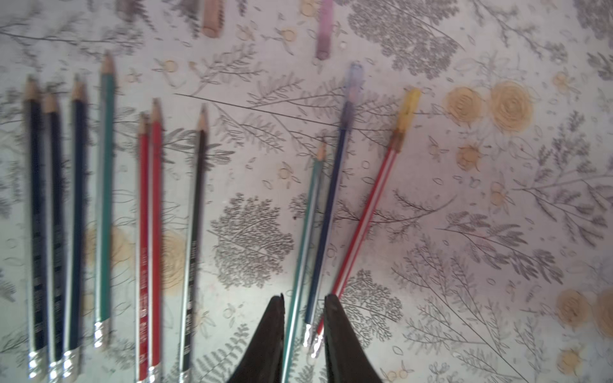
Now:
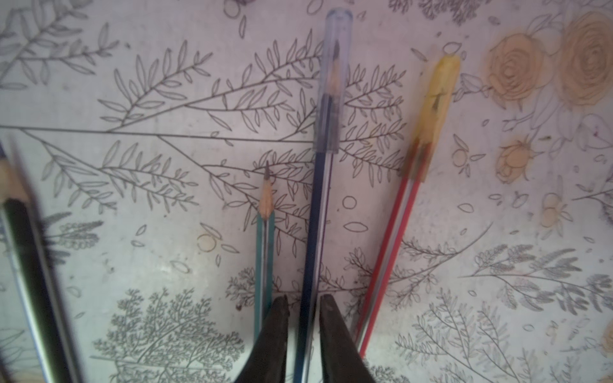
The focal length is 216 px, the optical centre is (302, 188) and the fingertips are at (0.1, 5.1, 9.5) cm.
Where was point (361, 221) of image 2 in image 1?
[372, 177]
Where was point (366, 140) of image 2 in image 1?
[377, 131]
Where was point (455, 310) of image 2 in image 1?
[434, 253]
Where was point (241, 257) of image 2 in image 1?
[301, 186]
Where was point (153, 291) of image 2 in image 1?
[250, 196]
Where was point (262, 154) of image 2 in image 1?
[320, 130]
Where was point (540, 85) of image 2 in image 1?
[480, 115]
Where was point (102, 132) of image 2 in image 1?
[246, 108]
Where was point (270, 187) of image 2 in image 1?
[323, 147]
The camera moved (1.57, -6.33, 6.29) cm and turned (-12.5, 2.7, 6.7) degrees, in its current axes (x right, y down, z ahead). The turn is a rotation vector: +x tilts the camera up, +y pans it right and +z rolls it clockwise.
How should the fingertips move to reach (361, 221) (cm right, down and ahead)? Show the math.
Same point in image 1: (372, 177)
Lens distortion: small
With the camera's turn undone = (372, 177) rotated by (12.5, -2.7, -6.7) degrees = (359, 121)
Parallax in y = 121 - 221 = -100 px
Pixels from centre = 121 - 188 = -67 px
Depth = (focal length · move down - pixels from centre · move ahead) / parallax = (216 · (-6.33) - (-67) · 6.29) / (-100) = (-1367.28 - (-421.43)) / (-100) = -945.85 / (-100) = 9.5 cm
Right of the camera = (x - centre x) · depth / focal length = (361 - 302) · 9.5 / 216 = 2.6 cm
Down from the camera = (y - centre y) · depth / focal length = (221 - 188) · 9.5 / 216 = 1.5 cm
Offset = (right, down, depth) - fingertips = (2.6, 1.5, 9.5) - (0.1, 5.1, 9.5) = (2.5, -3.6, 0.0) cm
Between the fingers? no
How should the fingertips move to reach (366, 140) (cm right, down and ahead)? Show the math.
Same point in image 1: (377, 131)
Lens distortion: small
With the camera's turn undone = (377, 131) rotated by (12.5, -2.7, -6.7) degrees = (361, 69)
Parallax in y = 69 - 140 = -71 px
Pixels from centre = 69 - 188 = -119 px
Depth = (focal length · move down - pixels from centre · move ahead) / parallax = (216 · (-6.33) - (-119) · 6.29) / (-71) = (-1367.28 - (-748.51)) / (-71) = -618.77 / (-71) = 8.7 cm
Right of the camera = (x - centre x) · depth / focal length = (366 - 302) · 8.7 / 216 = 2.6 cm
Down from the camera = (y - centre y) · depth / focal length = (140 - 188) · 8.7 / 216 = -1.9 cm
Offset = (right, down, depth) - fingertips = (2.6, -1.9, 8.7) - (0.1, 5.1, 9.5) = (2.5, -7.0, -0.8) cm
Between the fingers? no
